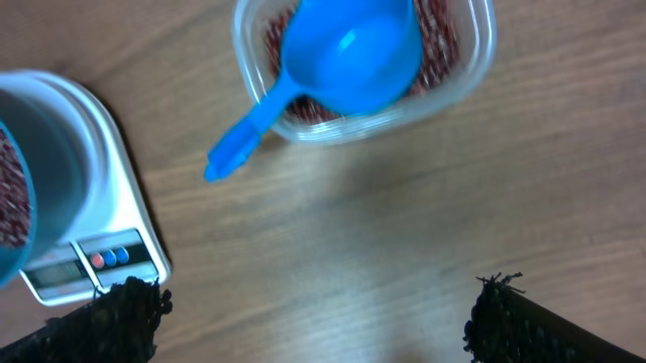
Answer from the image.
Estimate the distance between the camera and point (91, 106). [m]
0.288 m
Length of the straight line joining point (277, 224) and point (76, 200)? [m]
0.168 m
Is point (76, 200) nearer to the camera than point (423, 107), or the other way round?
point (423, 107)
More than 0.2 m between the camera and point (474, 197)?
yes
Which of point (277, 224) or point (499, 65) is the shorter distance from the camera?
point (499, 65)
